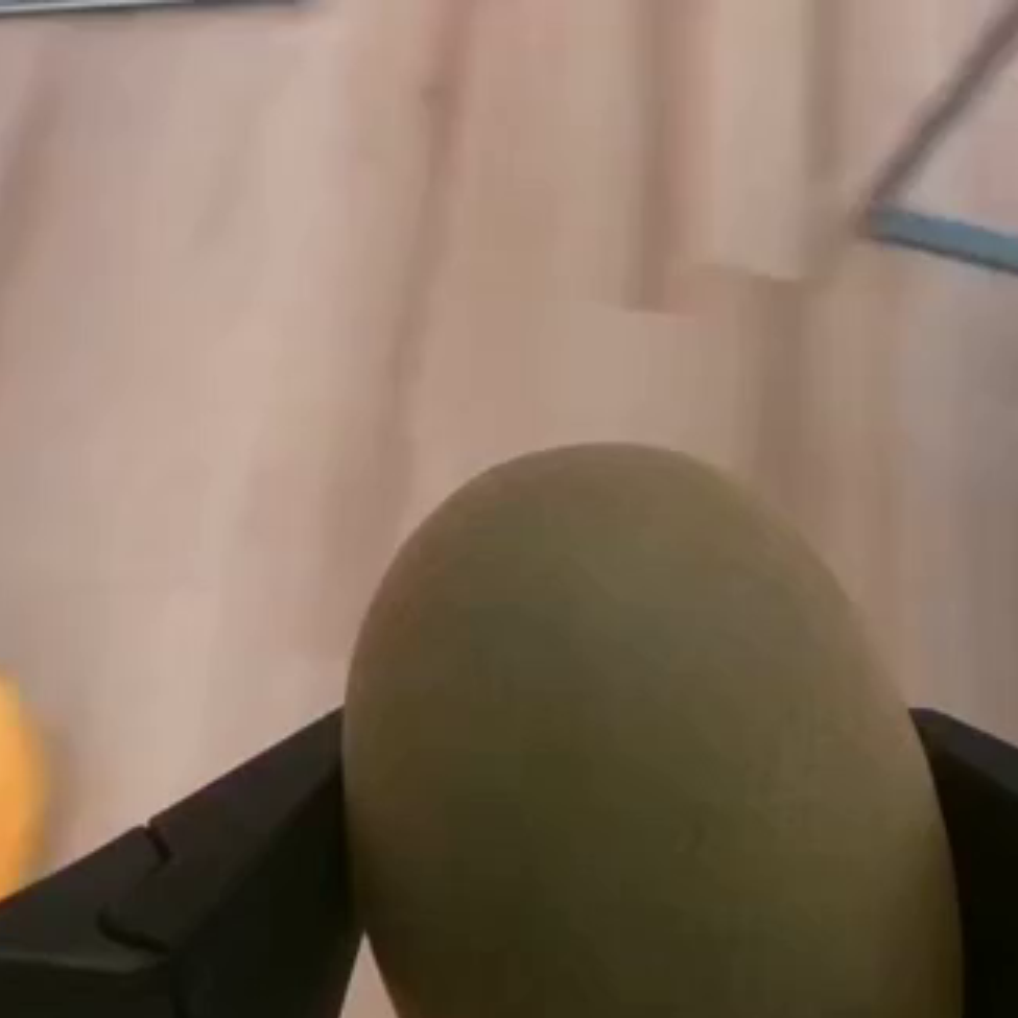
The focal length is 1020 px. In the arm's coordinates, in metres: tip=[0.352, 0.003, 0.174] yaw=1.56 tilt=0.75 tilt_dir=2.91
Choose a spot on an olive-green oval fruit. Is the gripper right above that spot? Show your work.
Olive-green oval fruit: pixel (649, 834)
Where the gripper would land: (658, 742)
Error right in the picture ≈ -0.009 m
Error up in the picture ≈ -0.013 m
Picture right, in the arm's axes = (cos(yaw), sin(yaw)) = (cos(1.56), sin(1.56)) = (0.011, 1.000)
Picture up, in the arm's axes = (-sin(yaw), cos(yaw)) = (-1.000, 0.011)
Move = error right × picture right + error up × picture up = -0.009 × (0.011, 1.000) + (-0.013) × (-1.000, 0.011) = (0.013, -0.009) m
Goal = tip + move = (0.352, 0.003) + (0.013, -0.009) = (0.365, -0.006) m
Distance to move = √(0.013² + (-0.009)²) = 0.016 m
Lined up (within 0.02 m)? 0.016 < 0.02, so yes
